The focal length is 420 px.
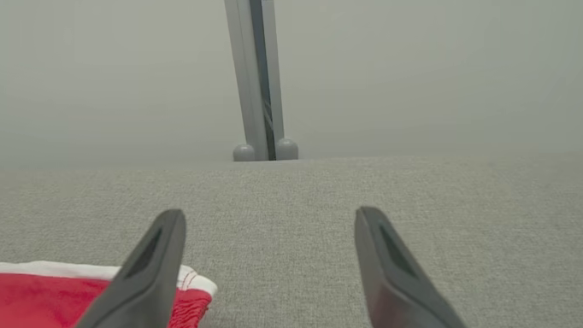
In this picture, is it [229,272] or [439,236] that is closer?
[229,272]

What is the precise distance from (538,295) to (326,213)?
0.147 meters

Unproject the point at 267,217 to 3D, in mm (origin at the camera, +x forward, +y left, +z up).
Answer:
(328, 20, -42)

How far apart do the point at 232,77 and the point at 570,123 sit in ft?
1.787

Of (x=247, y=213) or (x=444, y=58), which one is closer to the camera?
(x=247, y=213)

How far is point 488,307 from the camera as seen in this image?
243 millimetres

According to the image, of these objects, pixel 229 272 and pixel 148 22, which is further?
pixel 148 22

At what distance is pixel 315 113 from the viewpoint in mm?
711

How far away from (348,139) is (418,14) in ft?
0.720

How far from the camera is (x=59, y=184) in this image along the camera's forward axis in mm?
402

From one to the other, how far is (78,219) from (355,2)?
476 millimetres

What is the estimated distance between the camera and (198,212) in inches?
13.30

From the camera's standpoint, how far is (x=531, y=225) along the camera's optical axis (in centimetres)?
30.8

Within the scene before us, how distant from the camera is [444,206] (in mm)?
333

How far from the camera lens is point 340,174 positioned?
1.284 ft

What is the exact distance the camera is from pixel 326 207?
0.339 metres

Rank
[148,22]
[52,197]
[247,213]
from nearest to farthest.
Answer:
[247,213], [52,197], [148,22]

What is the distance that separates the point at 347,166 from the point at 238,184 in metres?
0.106

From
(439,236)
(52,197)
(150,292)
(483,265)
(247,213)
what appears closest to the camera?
(150,292)

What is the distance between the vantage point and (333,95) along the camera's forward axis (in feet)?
2.268

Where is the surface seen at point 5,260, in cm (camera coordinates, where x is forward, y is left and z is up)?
(29.2, 21.1, -7.1)

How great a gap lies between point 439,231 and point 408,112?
42.6 centimetres

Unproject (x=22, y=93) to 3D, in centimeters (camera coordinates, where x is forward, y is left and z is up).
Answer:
(68.6, 45.5, 12.0)
